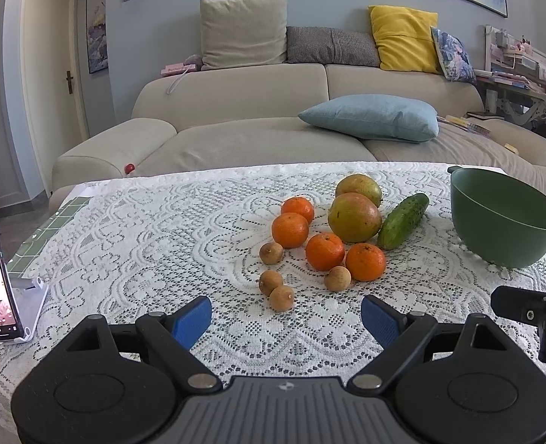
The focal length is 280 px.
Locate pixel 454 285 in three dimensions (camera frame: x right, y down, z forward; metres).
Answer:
(0.208, 0.072, 0.269)

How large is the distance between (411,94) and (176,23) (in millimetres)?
1335

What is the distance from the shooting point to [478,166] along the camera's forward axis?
2.092 ft

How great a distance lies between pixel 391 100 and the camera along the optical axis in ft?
2.629

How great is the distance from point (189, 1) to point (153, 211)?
140.2 centimetres

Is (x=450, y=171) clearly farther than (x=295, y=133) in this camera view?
No

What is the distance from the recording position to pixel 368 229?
33.3 cm

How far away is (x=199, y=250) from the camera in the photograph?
36.8cm

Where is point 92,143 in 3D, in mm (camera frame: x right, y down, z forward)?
(-644, -283, 825)

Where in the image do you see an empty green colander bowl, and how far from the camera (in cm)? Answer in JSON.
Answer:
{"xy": [504, 222], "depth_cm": 23.7}

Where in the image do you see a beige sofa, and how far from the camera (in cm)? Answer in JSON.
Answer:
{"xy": [284, 106], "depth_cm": 125.5}

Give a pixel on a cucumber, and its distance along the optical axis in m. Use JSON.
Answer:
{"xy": [403, 220], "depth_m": 0.337}

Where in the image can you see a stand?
(31, 300)

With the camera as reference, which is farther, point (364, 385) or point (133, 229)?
point (133, 229)

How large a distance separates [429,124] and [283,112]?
0.724 m

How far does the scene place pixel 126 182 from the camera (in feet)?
2.084

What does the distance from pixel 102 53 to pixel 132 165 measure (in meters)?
2.225

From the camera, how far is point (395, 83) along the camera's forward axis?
4.016 ft

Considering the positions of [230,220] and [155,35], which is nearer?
[230,220]

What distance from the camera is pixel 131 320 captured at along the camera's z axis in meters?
0.259

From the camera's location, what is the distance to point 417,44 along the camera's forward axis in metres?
1.162
